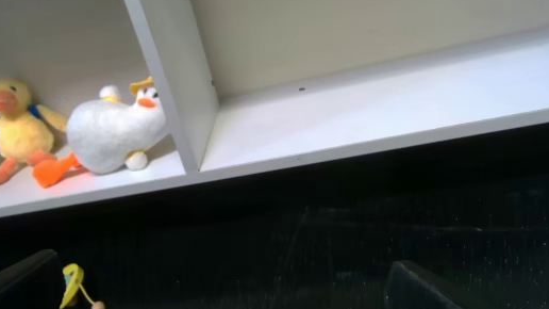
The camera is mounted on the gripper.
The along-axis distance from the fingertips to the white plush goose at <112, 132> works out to 9 inches.
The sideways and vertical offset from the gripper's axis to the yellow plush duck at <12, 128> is 11 inches to the left and 4 inches down.
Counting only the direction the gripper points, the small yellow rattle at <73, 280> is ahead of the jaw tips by 6 inches.
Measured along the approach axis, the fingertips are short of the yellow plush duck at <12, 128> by 12 inches.
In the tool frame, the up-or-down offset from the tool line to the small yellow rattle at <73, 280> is 8 inches down.
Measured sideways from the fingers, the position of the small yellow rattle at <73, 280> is 6 inches to the left.
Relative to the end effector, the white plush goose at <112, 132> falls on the left.
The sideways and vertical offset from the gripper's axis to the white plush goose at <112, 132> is 5 inches to the left and 3 inches down.
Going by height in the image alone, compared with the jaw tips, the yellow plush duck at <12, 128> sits higher.
